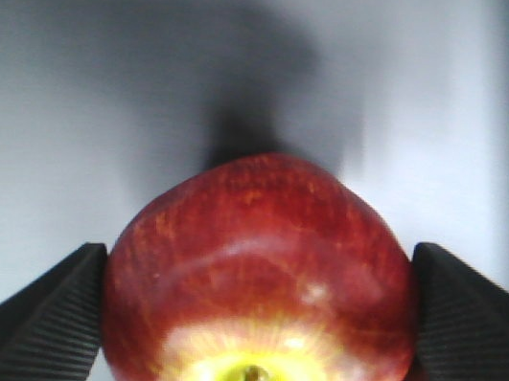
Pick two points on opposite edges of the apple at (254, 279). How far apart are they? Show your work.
True size ≈ 6.8 cm
Opposite edges: (104, 279), (413, 279)
Size in the image = 413 - 104 = 309 px
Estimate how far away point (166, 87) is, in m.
0.17
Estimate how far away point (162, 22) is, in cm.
16.2
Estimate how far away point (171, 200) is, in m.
0.11
